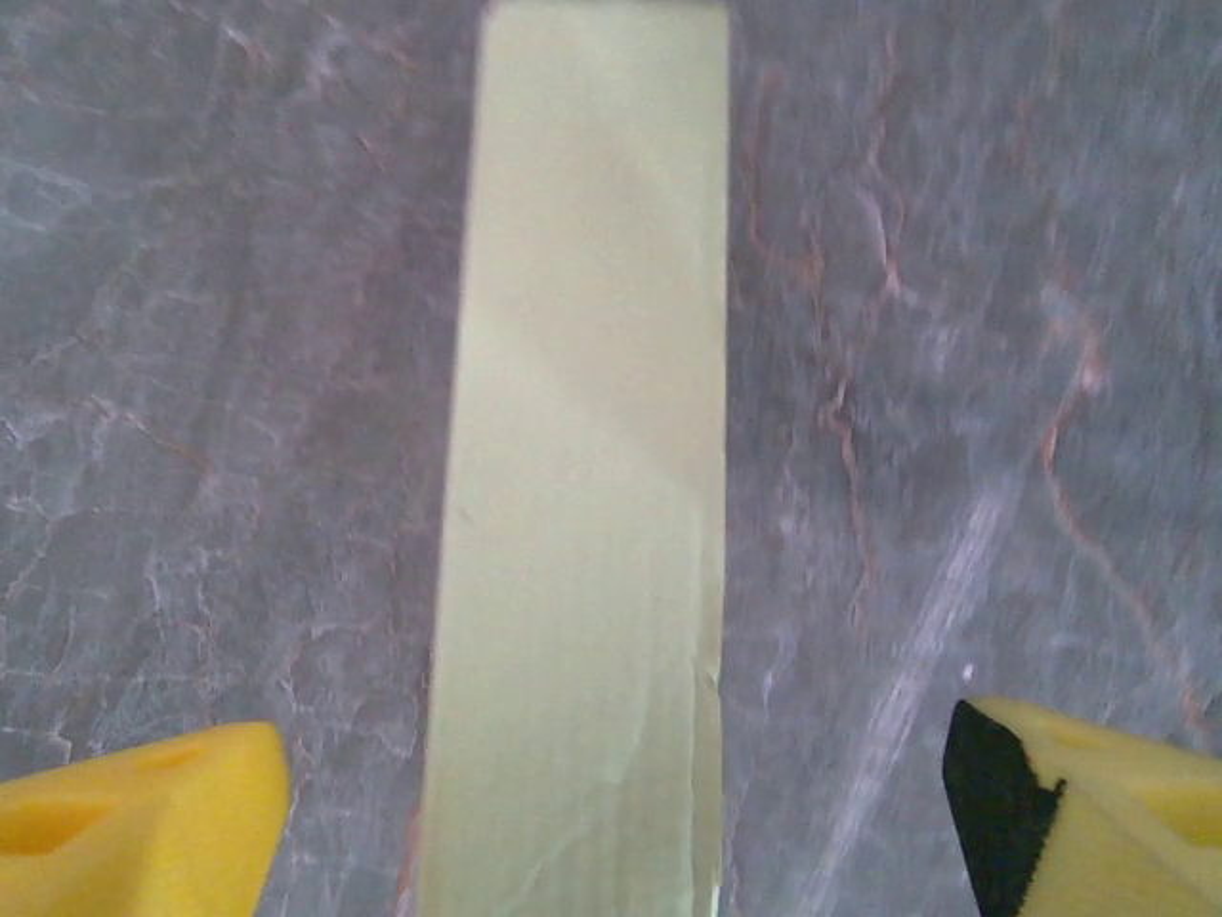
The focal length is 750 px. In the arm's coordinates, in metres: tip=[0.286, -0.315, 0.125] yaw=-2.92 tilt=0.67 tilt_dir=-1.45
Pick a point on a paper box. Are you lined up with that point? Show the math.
Paper box: at (583, 480)
Spot straight below the gripper: (606, 728)
Gap right in the picture ~ -0.003 m
Gap up in the picture ~ 0.034 m
Picture right, in the arm's axes = (cos(yaw), sin(yaw)) = (cos(-2.92), sin(-2.92)) = (-0.976, -0.220)
Picture up, in the arm's axes = (-sin(yaw), cos(yaw)) = (0.220, -0.976)
Move = gap right * picture right + gap up * picture up = -0.003 * (-0.976, -0.220) + 0.034 * (0.220, -0.976) = (0.010, -0.033) m
Goal = tip + move = (0.286, -0.315) + (0.010, -0.033) = (0.296, -0.348) m
Length of the move = sqrt(0.010**2 + (-0.033)**2) = 0.034 m
Lined up (within 0.02 m)? 0.034 >= 0.02, so no
